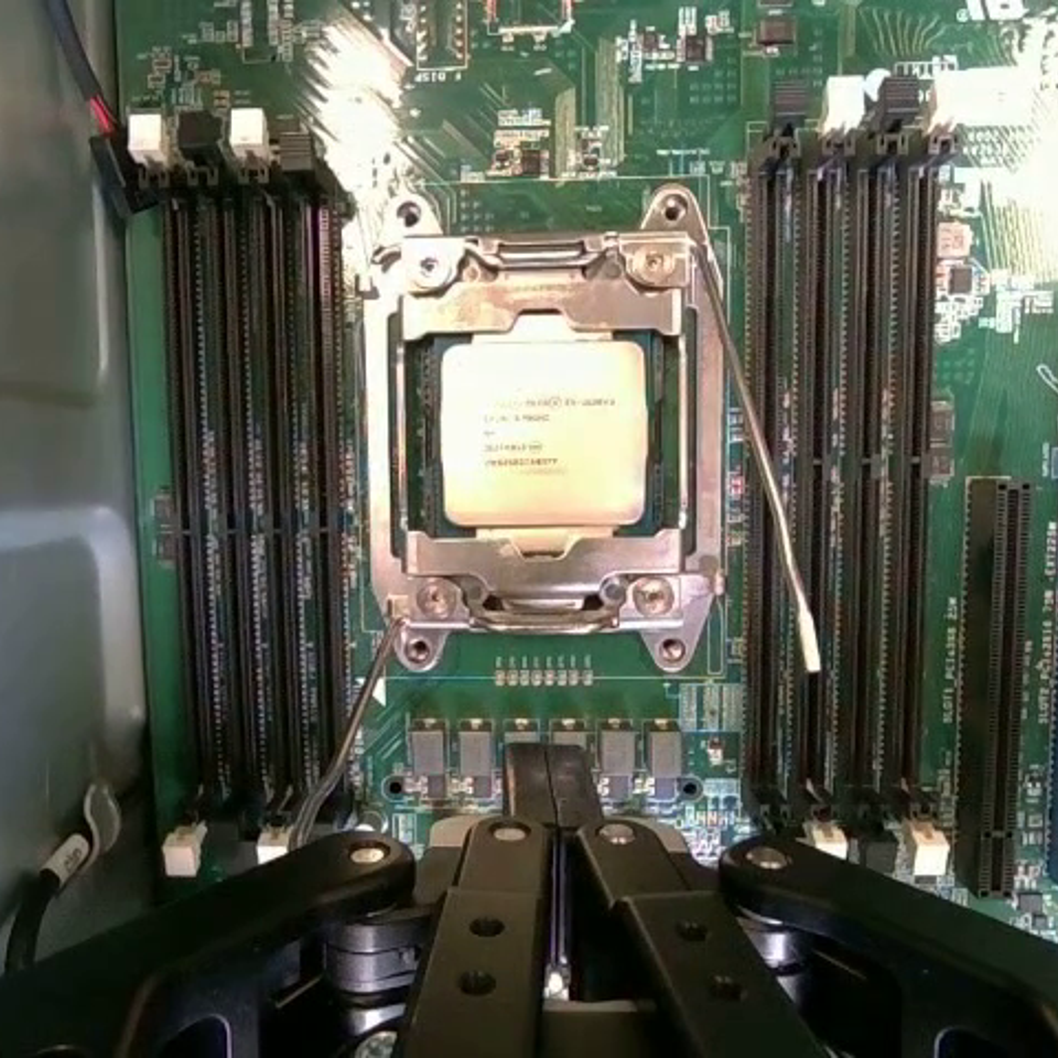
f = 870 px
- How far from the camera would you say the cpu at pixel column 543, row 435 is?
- Around 18.0 cm.
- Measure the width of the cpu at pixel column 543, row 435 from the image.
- My estimate is 4.3 cm.
